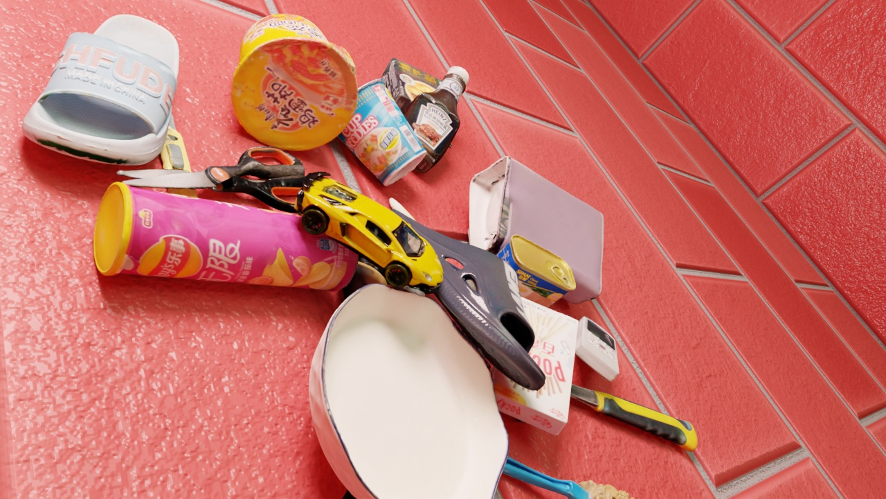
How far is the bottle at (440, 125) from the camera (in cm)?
93.5
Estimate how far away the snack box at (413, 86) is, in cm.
102.0
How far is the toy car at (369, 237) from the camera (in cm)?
57.6
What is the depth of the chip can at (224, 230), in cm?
55.0
